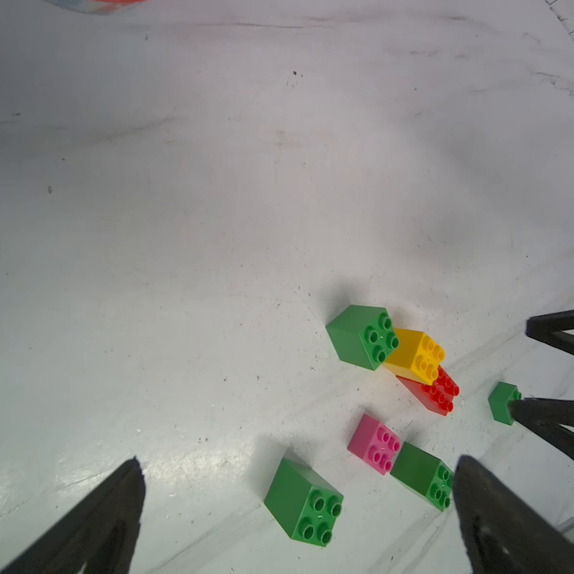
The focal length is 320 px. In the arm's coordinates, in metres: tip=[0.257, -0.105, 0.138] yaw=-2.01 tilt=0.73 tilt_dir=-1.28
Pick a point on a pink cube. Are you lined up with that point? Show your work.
Pink cube: pixel (376, 443)
Going straight down, the gripper lands at: (175, 375)
Error right in the picture ≈ 0.153 m
Error up in the picture ≈ -0.070 m
Picture right, in the arm's axes = (cos(yaw), sin(yaw)) = (cos(-2.01), sin(-2.01)) = (-0.425, -0.905)
Picture up, in the arm's axes = (-sin(yaw), cos(yaw)) = (0.905, -0.425)
Move = error right × picture right + error up × picture up = 0.153 × (-0.425, -0.905) + (-0.070) × (0.905, -0.425) = (-0.128, -0.109) m
Target = tip + move = (0.257, -0.105) + (-0.128, -0.109) = (0.129, -0.214) m
Distance to move = √((-0.128)² + (-0.109)²) = 0.168 m
Lined up (within 0.02 m)? 0.168 ≥ 0.02, so no
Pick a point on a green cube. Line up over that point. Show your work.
Green cube: pixel (303, 501)
Going straight down, the gripper lands at: (175, 375)
Error right in the picture ≈ 0.069 m
Error up in the picture ≈ -0.077 m
Picture right, in the arm's axes = (cos(yaw), sin(yaw)) = (cos(-2.01), sin(-2.01)) = (-0.425, -0.905)
Picture up, in the arm's axes = (-sin(yaw), cos(yaw)) = (0.905, -0.425)
Move = error right × picture right + error up × picture up = 0.069 × (-0.425, -0.905) + (-0.077) × (0.905, -0.425) = (-0.099, -0.030) m
Target = tip + move = (0.257, -0.105) + (-0.099, -0.030) = (0.158, -0.135) m
Distance to move = √((-0.099)² + (-0.030)²) = 0.103 m
Already lined up (within 0.02 m)? 0.103 ≥ 0.02, so no
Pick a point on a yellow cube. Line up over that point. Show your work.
Yellow cube: pixel (414, 361)
Going straight down, the gripper lands at: (175, 375)
Error right in the picture ≈ 0.154 m
Error up in the picture ≈ -0.001 m
Picture right, in the arm's axes = (cos(yaw), sin(yaw)) = (cos(-2.01), sin(-2.01)) = (-0.425, -0.905)
Picture up, in the arm's axes = (-sin(yaw), cos(yaw)) = (0.905, -0.425)
Move = error right × picture right + error up × picture up = 0.154 × (-0.425, -0.905) + (-0.001) × (0.905, -0.425) = (-0.066, -0.139) m
Target = tip + move = (0.257, -0.105) + (-0.066, -0.139) = (0.191, -0.244) m
Distance to move = √((-0.066)² + (-0.139)²) = 0.154 m
Already lined up (within 0.02 m)? 0.154 ≥ 0.02, so no
